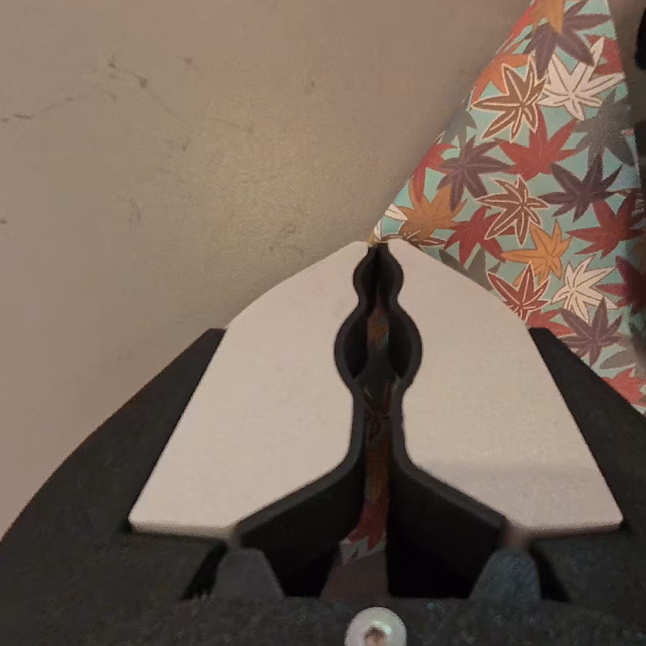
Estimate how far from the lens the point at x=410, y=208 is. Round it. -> 0.14m from the camera.
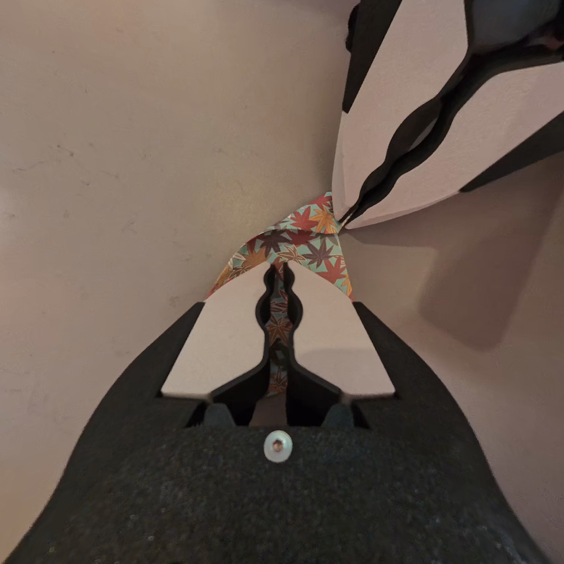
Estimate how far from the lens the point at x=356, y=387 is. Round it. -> 0.06m from the camera.
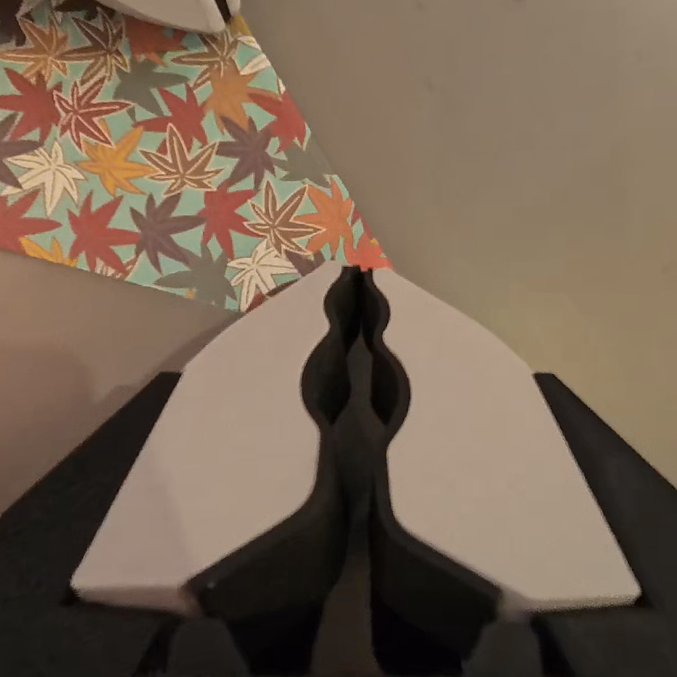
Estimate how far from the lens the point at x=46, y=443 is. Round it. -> 0.14m from the camera.
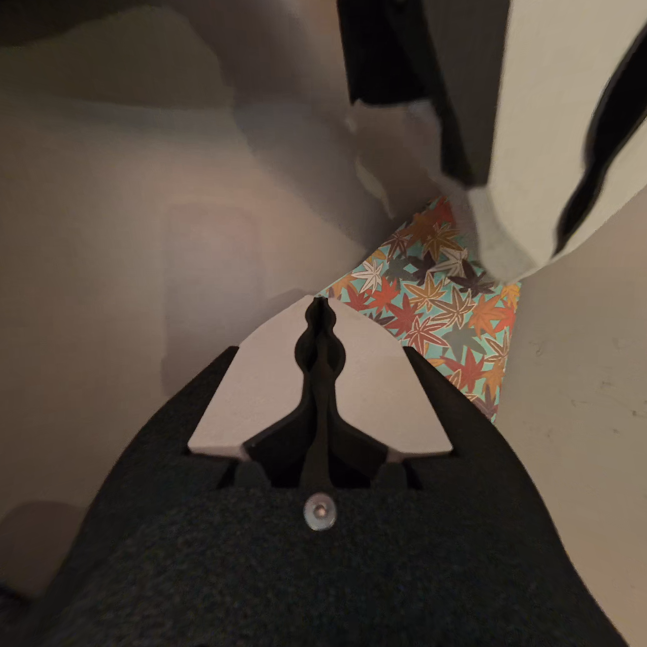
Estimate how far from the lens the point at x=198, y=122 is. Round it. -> 0.15m from the camera.
